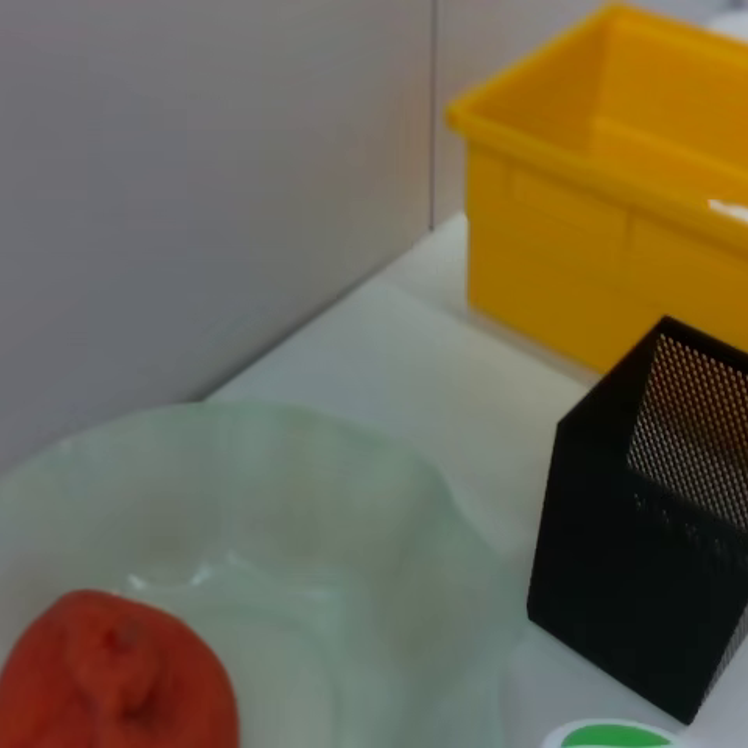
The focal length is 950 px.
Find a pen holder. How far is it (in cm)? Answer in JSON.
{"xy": [691, 530], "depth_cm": 29.0}
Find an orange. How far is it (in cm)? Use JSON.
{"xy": [108, 686], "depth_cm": 28.6}
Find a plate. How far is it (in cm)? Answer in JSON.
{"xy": [292, 513], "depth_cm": 39.0}
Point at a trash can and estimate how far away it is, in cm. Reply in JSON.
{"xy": [667, 201], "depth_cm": 38.2}
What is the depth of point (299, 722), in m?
0.347
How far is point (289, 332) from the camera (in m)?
0.503
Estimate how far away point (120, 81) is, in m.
0.348
